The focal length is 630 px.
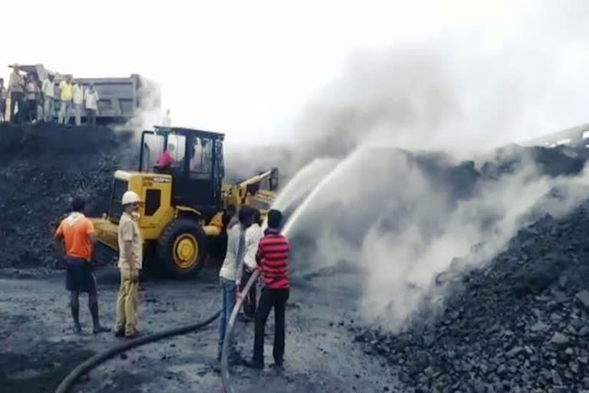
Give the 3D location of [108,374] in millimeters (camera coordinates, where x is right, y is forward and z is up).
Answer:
(-2271, 7688, -2178)

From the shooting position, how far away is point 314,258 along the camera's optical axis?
1652 centimetres

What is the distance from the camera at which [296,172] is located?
1925 cm

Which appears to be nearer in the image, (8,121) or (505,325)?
(505,325)

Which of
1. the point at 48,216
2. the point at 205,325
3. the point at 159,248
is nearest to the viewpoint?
the point at 205,325

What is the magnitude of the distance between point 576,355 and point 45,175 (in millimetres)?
15372

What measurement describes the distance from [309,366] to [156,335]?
7.22ft

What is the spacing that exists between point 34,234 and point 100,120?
635cm

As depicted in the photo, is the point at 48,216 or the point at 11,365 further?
the point at 48,216

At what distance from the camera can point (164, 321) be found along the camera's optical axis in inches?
403

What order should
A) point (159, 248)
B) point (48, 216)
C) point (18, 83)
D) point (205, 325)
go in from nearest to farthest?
point (205, 325) → point (159, 248) → point (48, 216) → point (18, 83)

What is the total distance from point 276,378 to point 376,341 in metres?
2.32

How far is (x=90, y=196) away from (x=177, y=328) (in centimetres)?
959

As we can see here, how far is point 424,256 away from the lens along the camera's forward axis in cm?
1365

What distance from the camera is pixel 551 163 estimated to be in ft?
59.1

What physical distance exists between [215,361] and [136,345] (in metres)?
1.10

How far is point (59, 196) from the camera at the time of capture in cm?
1772

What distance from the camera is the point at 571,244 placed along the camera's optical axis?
31.1 feet

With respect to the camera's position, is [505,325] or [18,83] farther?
[18,83]

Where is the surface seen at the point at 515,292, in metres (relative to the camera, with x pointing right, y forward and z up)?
(3.10, 8.81, -1.34)

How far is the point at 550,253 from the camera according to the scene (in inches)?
365

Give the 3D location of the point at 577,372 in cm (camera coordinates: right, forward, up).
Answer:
(324, 720, -201)

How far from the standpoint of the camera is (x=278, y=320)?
8.09m
